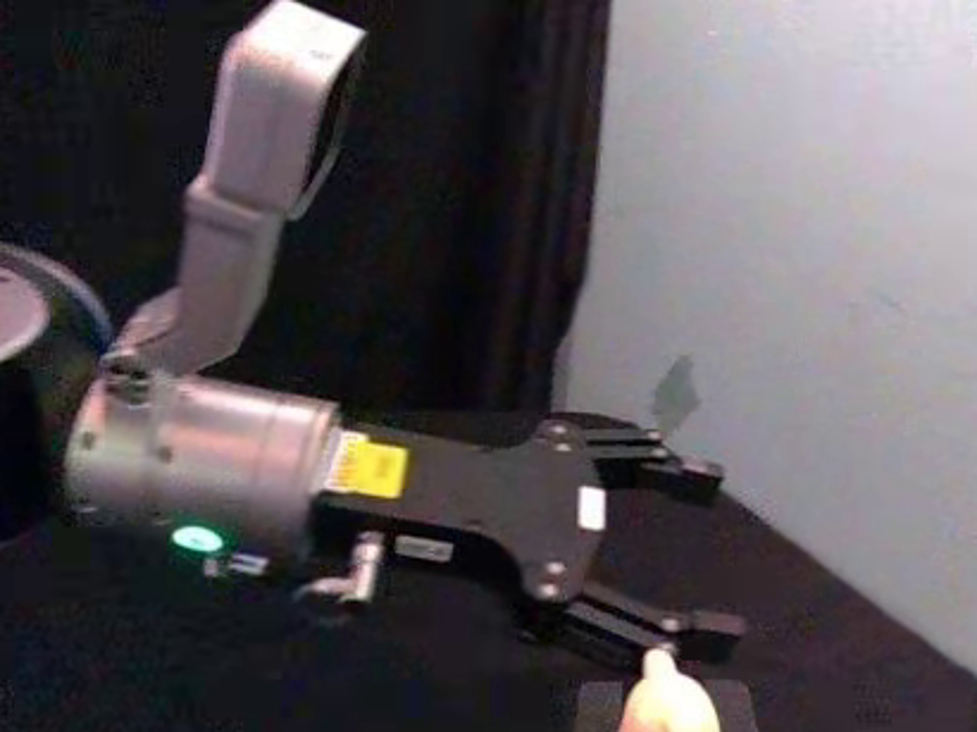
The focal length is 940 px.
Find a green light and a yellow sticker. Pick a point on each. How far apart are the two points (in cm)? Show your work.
Green light: pixel (191, 537), depth ≈ 30.7 cm
Yellow sticker: pixel (368, 470), depth ≈ 32.0 cm
Difference across the image ≈ 5.9 cm
Depth difference = 32.0 - 30.7 = 1.3 cm
Distance = √(difference across the image² + depth difference²) = √(5.9² + 1.3²) = 6.0 cm
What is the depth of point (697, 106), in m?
0.779
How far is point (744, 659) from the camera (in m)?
0.506
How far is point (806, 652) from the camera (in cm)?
52.4
